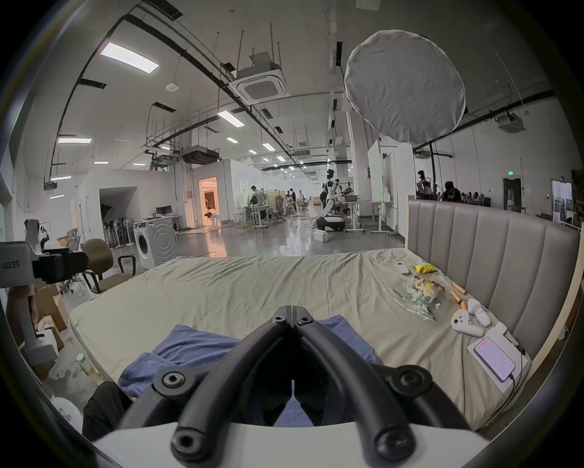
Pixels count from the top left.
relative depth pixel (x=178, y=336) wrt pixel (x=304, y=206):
-6.67 m
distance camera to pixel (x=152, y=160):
5.48 m
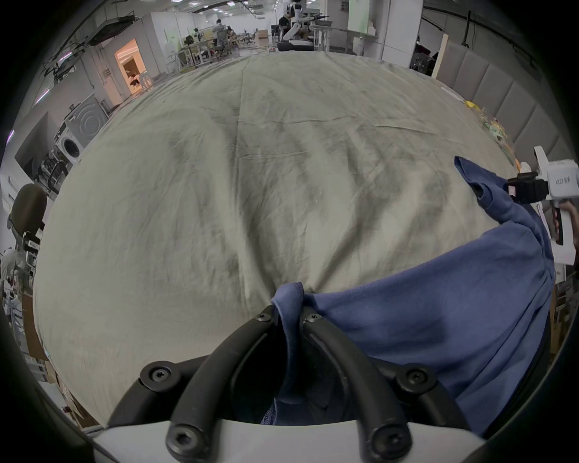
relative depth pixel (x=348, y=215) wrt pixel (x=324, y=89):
-0.09 m
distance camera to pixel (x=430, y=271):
0.09 m
